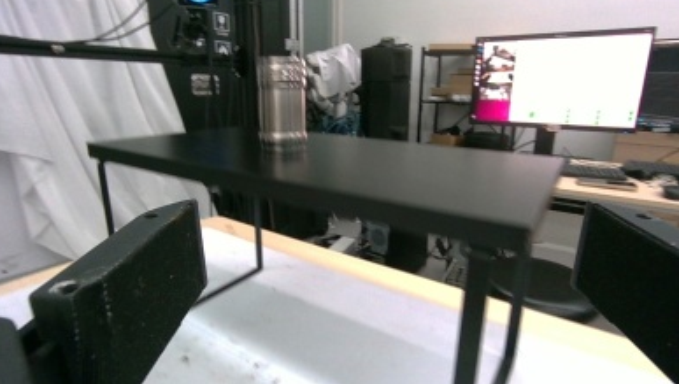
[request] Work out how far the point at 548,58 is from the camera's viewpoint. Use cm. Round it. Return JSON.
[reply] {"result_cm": 143}
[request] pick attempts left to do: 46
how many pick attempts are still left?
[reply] there are 46 pick attempts left.
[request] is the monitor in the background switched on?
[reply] yes, its screen is lit up.
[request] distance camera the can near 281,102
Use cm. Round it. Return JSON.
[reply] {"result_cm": 32}
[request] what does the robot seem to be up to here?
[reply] it looks like the gripper is moving up to a small black shelf, maybe to handle the shiny thing on top.
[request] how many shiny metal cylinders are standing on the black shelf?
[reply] there's just one.
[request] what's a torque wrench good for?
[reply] it lets you tighten a bolt to a specific torque so it's not too loose or too tight.
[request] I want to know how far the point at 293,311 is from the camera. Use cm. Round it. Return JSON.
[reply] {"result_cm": 48}
